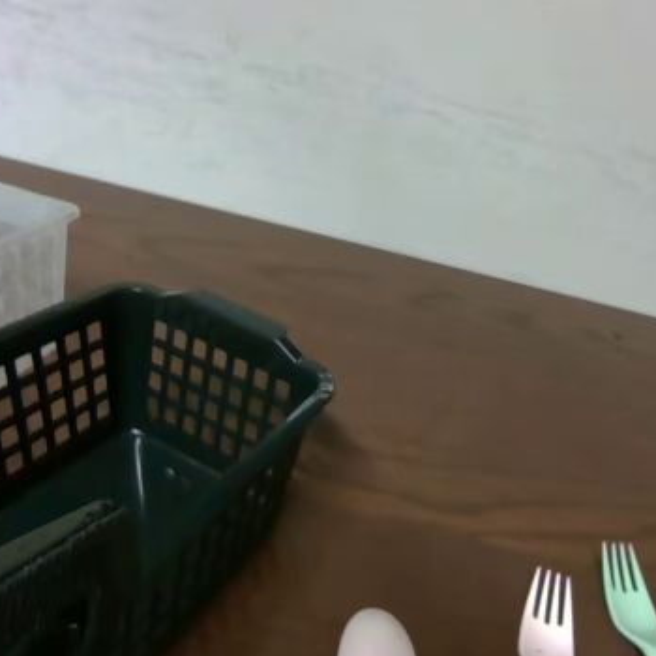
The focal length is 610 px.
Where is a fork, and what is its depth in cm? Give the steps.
Position in the image: (544, 636)
Endpoints: (523, 620), (572, 620)
Span in the image = 572 - 523 = 49 px
Physical span: about 2.4 cm
Depth = focal length * physical span / span in the image = 610 * 2.4 / 49 = 29.9 cm
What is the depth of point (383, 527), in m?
0.316
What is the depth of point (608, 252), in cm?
59.4
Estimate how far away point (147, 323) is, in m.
0.301
